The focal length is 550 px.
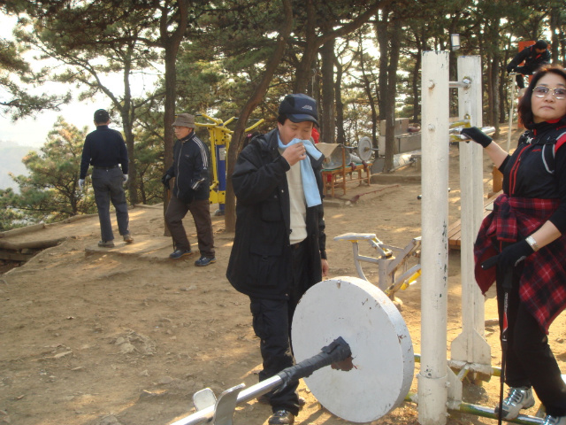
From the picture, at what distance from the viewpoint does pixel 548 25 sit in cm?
3044

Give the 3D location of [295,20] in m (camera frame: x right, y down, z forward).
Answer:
(0.30, -4.46, 12.74)

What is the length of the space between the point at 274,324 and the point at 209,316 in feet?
7.42

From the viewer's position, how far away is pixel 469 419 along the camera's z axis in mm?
2898

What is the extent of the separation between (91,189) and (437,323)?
3547cm

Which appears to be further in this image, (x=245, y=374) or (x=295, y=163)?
(x=245, y=374)

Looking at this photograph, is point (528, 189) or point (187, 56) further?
point (187, 56)

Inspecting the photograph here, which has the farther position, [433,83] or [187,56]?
[187,56]

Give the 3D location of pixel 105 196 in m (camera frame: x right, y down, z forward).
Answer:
(-2.67, -0.25, 8.23)

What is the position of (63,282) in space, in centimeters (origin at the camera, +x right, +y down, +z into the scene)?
(-274, 88, 683)

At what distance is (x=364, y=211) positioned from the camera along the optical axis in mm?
10984

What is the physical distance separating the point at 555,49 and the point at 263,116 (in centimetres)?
1444

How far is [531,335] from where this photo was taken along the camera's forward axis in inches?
97.9

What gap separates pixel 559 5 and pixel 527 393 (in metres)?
21.2

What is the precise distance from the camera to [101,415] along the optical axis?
3225mm

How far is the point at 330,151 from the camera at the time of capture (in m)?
11.6

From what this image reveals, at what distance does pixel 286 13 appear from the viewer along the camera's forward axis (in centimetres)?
891

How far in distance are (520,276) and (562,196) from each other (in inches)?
17.0

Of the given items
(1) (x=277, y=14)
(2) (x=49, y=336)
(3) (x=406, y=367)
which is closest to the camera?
(3) (x=406, y=367)

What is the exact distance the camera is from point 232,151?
898cm

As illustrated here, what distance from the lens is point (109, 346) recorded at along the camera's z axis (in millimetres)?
4496

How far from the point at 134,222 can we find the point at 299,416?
8.68m

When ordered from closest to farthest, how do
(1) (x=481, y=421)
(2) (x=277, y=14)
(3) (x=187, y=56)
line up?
(1) (x=481, y=421), (2) (x=277, y=14), (3) (x=187, y=56)
